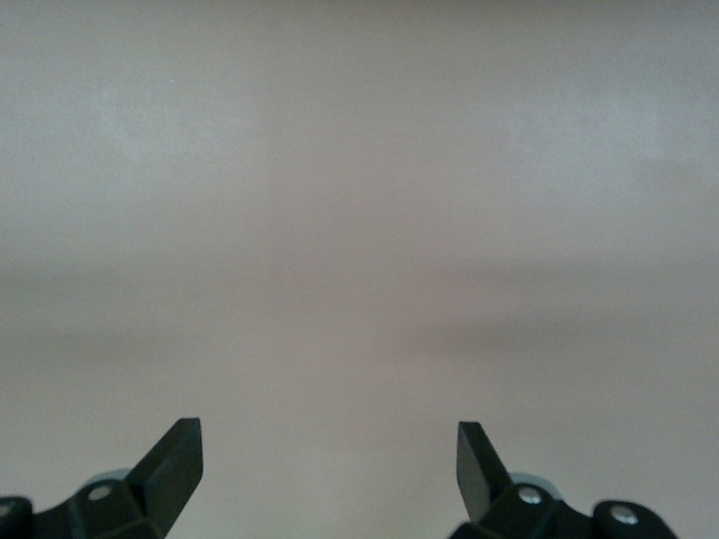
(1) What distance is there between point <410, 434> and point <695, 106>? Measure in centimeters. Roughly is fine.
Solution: 56 centimeters.
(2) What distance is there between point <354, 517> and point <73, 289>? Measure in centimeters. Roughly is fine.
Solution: 50 centimeters.
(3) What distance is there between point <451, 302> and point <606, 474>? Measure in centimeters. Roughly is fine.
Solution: 36 centimeters.
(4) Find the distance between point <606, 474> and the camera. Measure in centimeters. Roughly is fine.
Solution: 63 centimeters.
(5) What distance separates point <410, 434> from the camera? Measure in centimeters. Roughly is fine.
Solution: 61 centimeters.
